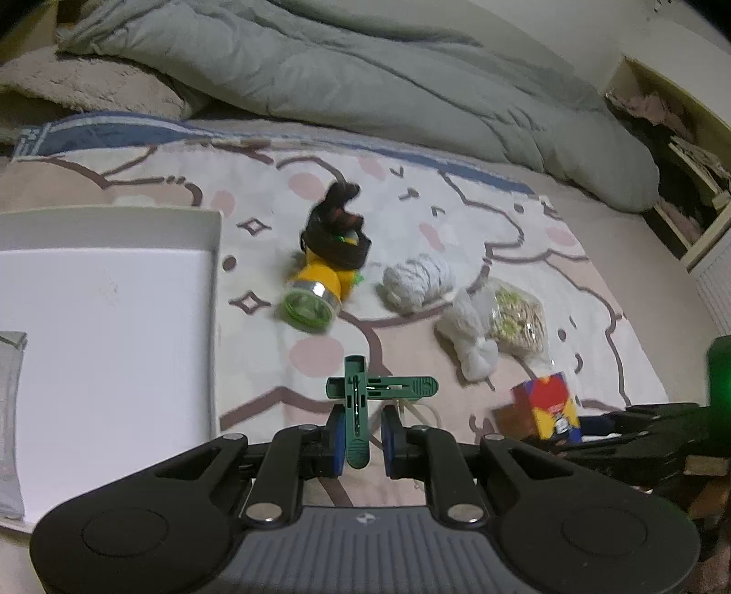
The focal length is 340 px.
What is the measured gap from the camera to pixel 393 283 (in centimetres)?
31.0

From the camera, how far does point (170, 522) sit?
5.1 centimetres

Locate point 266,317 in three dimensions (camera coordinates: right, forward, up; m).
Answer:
(-0.084, 0.281, 0.014)

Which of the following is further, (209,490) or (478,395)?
(478,395)

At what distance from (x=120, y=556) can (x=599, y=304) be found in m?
0.601

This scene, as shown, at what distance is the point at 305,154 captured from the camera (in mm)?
396

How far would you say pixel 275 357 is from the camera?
0.261 metres

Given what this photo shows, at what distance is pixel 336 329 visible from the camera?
294mm

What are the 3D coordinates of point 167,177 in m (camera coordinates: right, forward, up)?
(-0.237, 0.329, 0.188)

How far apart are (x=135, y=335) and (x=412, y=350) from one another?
237mm

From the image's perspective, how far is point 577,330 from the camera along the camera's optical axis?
1.323 feet

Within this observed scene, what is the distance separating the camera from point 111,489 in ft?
0.184

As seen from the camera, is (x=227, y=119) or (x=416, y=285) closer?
(x=416, y=285)

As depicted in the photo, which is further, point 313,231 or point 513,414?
point 513,414

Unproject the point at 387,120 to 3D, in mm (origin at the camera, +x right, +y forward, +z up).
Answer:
(41, 554, 402)

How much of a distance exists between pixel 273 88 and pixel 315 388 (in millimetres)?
520

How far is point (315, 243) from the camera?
0.879 feet

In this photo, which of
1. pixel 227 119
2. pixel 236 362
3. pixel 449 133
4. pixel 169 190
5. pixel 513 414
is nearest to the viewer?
pixel 236 362

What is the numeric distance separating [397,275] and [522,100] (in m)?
0.732

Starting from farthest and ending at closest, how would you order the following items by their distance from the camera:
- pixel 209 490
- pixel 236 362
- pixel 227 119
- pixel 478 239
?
pixel 227 119
pixel 478 239
pixel 236 362
pixel 209 490

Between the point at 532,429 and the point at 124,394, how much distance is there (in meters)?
0.314

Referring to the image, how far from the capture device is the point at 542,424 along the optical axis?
0.243 metres

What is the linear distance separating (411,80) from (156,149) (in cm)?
50.1
